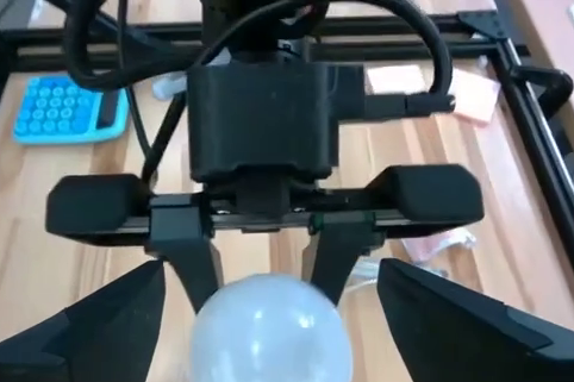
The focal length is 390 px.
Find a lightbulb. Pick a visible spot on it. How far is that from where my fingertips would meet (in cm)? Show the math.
Where the fingertips would meet: at (283, 280), depth ≈ 10.9 cm
Lightbulb: at (273, 345), depth ≈ 12.8 cm
Ahead = object depth - fingertip depth = 12.8 - 10.9 = 1.9 cm
Right of the fingertips ≈ -0.2 cm
Down from the fingertips ≈ 2.5 cm
Distance = √(ahead² + right² + down²) = √(1.9² + (-0.2)² + 2.5²) = 3.1 cm
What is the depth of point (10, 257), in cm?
46.0
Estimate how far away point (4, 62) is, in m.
0.569
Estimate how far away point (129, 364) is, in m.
0.081
